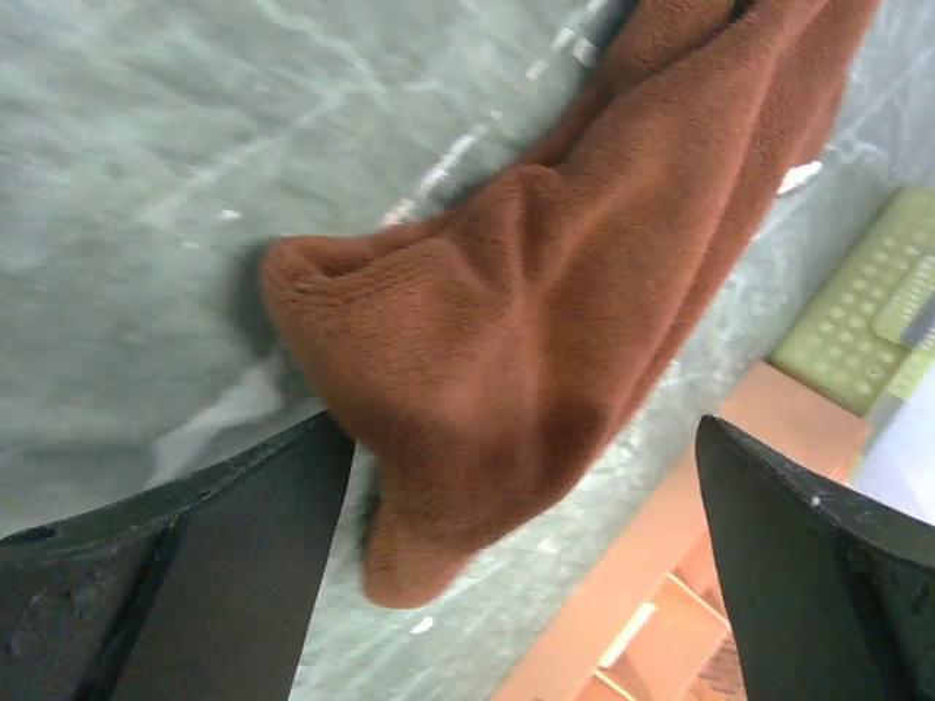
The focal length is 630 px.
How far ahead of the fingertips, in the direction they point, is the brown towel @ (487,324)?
0.9 centimeters

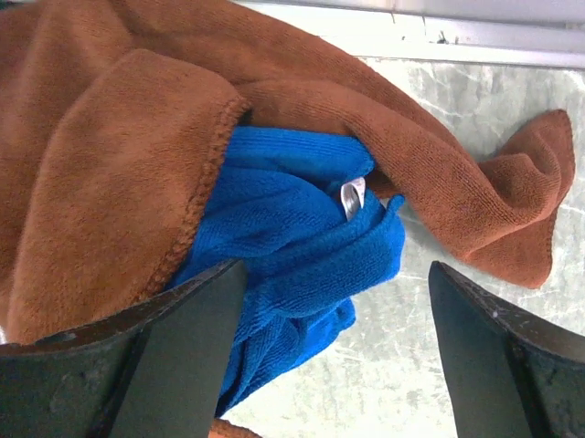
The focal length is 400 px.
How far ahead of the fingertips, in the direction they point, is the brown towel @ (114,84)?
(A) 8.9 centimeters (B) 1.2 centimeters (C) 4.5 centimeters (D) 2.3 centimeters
C

